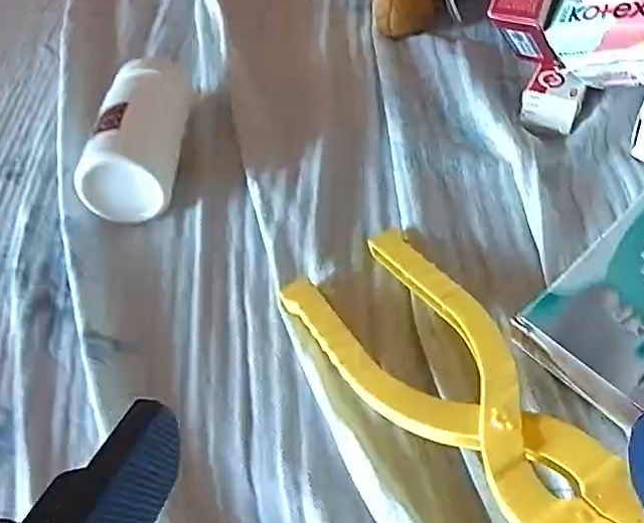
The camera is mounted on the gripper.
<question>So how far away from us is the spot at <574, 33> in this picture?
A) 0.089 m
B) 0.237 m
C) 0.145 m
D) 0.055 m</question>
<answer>B)</answer>
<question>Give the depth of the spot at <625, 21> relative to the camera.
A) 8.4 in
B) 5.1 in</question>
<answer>A)</answer>
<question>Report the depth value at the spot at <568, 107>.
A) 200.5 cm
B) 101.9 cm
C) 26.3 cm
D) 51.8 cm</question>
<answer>C)</answer>
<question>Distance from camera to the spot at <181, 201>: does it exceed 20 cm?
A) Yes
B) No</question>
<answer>A)</answer>
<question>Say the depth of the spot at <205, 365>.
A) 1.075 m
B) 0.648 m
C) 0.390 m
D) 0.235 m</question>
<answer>D)</answer>
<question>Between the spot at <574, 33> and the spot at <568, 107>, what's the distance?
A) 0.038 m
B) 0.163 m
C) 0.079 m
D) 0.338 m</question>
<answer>A)</answer>
